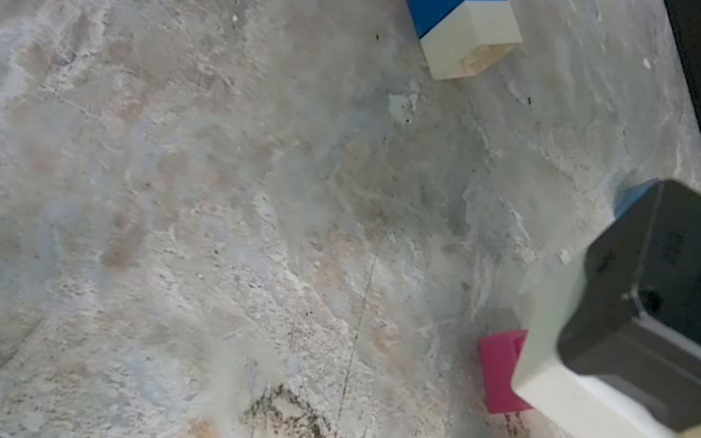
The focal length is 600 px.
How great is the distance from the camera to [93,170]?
19.1 cm

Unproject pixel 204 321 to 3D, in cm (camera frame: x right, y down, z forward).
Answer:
(-4.7, 3.2, 19.5)

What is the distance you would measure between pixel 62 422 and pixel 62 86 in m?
0.094

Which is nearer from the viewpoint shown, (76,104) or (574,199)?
(76,104)

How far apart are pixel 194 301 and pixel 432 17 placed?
6.62 inches

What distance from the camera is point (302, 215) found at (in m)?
0.228

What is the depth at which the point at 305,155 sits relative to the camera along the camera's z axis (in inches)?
9.35

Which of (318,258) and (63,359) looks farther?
(318,258)

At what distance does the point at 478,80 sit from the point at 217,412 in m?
0.203

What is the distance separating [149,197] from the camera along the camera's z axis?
19.8cm

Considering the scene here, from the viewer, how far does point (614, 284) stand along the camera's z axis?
109 millimetres

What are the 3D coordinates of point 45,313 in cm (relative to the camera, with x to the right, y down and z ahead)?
(-8.4, 2.6, 17.2)

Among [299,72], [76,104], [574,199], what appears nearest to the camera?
[76,104]

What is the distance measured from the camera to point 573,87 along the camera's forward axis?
1.181 ft

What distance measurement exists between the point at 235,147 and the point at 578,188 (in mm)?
204

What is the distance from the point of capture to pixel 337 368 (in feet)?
0.711

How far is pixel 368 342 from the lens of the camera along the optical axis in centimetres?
22.7

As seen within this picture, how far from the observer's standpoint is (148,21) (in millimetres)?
217

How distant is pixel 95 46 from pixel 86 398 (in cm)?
10.4

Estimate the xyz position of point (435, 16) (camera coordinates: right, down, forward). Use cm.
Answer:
(4.0, -8.5, 28.5)

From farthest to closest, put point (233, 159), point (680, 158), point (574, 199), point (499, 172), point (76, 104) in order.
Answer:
point (680, 158) → point (574, 199) → point (499, 172) → point (233, 159) → point (76, 104)
